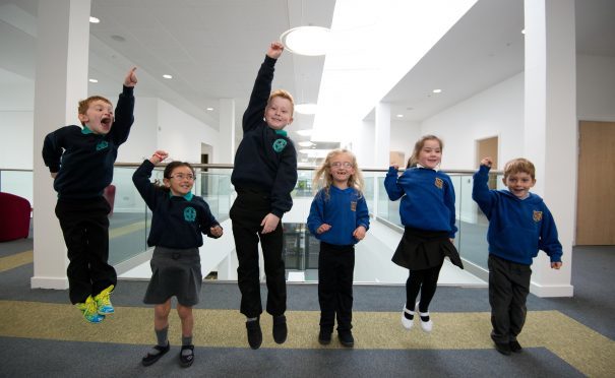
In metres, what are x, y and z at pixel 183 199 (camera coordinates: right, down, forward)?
(-0.76, 0.07, 1.84)

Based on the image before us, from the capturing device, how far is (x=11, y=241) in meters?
4.92

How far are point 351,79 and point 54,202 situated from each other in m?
8.84

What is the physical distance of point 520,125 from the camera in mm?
6633

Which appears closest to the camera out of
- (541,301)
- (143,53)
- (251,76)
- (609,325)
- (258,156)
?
(258,156)

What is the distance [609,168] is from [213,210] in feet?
23.8

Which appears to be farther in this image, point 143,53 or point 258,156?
point 143,53

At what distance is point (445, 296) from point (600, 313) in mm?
1211

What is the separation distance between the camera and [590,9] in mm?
4223

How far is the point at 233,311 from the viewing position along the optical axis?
2494mm

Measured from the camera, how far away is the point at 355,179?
6.78 ft

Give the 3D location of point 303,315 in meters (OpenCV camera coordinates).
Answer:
(-0.03, 1.02, 2.44)

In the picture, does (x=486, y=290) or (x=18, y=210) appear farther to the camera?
(x=18, y=210)

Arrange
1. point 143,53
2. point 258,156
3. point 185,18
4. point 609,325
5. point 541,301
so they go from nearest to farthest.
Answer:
1. point 258,156
2. point 609,325
3. point 541,301
4. point 185,18
5. point 143,53

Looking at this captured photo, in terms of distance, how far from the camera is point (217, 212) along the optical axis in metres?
4.66

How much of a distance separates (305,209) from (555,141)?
10.0 feet

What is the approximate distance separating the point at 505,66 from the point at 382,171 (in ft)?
17.2

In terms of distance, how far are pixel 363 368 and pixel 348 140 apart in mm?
17245

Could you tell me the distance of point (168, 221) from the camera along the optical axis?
1.78 m

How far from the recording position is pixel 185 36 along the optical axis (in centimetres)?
521

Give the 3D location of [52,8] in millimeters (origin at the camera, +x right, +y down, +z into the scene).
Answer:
(-2390, -1690, 2824)

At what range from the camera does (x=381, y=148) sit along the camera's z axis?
9469 mm

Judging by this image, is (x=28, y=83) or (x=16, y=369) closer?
(x=16, y=369)
